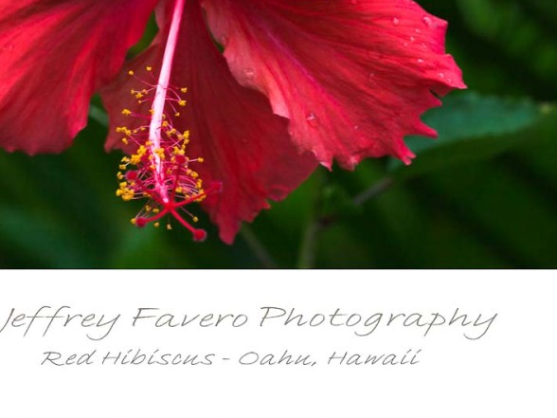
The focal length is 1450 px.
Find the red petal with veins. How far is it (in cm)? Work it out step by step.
Position in the image: (219, 125)
Edges: (158, 13), (272, 199)
Apparent size = √((272 − 158)² + (199 − 13)²) = 218 px
Actual size ≈ 5.2 cm
Depth = focal length × actual size / apparent size = 1450 × 5.2 / 218 = 34.6 cm
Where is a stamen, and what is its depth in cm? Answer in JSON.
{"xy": [162, 139], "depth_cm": 34.0}
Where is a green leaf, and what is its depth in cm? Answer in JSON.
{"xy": [496, 129], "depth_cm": 37.3}
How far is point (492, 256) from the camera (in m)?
0.514
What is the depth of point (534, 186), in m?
0.523
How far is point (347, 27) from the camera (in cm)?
32.4
